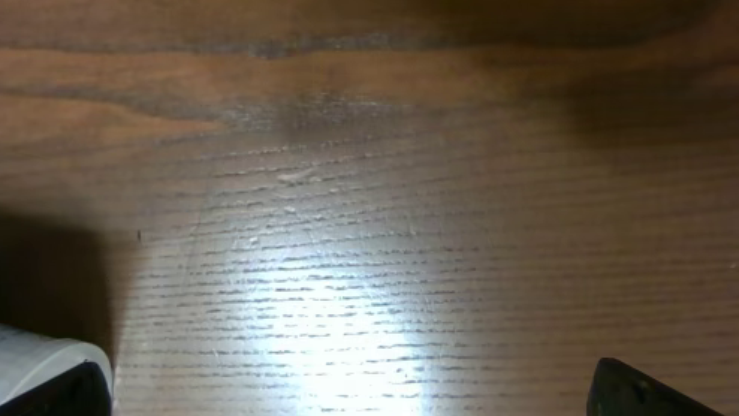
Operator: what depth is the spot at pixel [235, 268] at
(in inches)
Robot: Close to 7in.
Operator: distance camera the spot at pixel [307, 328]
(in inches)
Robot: Close to 7in.
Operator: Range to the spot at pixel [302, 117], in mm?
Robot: I'd say 152mm.
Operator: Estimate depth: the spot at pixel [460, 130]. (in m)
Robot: Roughly 0.15m.
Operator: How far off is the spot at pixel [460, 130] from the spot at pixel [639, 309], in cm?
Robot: 8cm
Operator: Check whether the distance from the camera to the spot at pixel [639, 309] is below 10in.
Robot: yes
